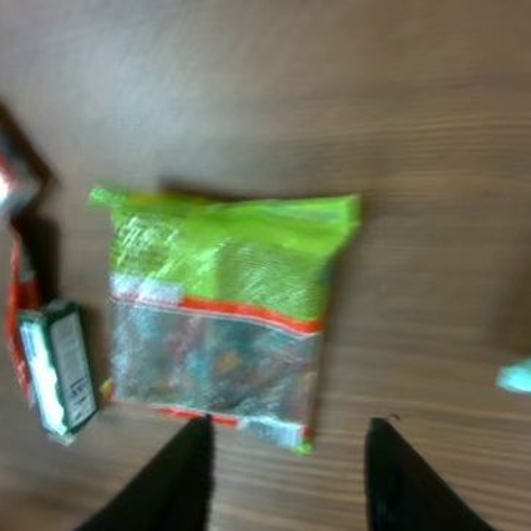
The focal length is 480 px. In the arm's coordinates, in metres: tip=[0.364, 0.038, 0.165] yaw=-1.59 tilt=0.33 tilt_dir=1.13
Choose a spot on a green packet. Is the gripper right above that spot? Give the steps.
Green packet: at (49, 325)
Going straight down, the gripper lands at: (390, 240)
Error right in the picture ≈ -0.219 m
Error up in the picture ≈ -0.072 m
Picture right, in the arm's axes = (cos(yaw), sin(yaw)) = (cos(-1.59), sin(-1.59)) = (-0.019, -1.000)
Picture up, in the arm's axes = (-sin(yaw), cos(yaw)) = (1.000, -0.019)
Move = error right × picture right + error up × picture up = -0.219 × (-0.019, -1.000) + (-0.072) × (1.000, -0.019) = (-0.068, 0.220) m
Target = tip + move = (0.364, 0.038) + (-0.068, 0.220) = (0.296, 0.258) m
Length of the move = √((-0.068)² + 0.220²) = 0.230 m
Lined up (within 0.02 m)? 0.230 ≥ 0.02, so no
